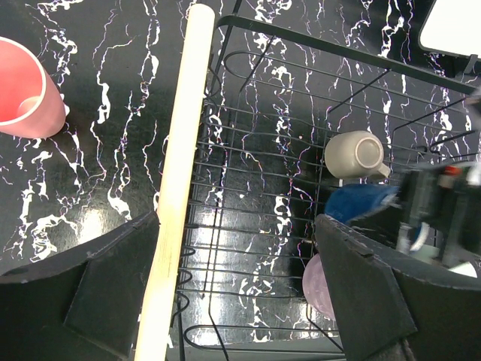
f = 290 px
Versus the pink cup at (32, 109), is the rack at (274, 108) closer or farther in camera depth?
farther
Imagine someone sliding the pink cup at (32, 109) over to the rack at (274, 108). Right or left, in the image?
right
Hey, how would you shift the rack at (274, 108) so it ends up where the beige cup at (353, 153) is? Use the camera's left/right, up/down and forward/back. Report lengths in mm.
92 mm to the right, 72 mm down, 61 mm back
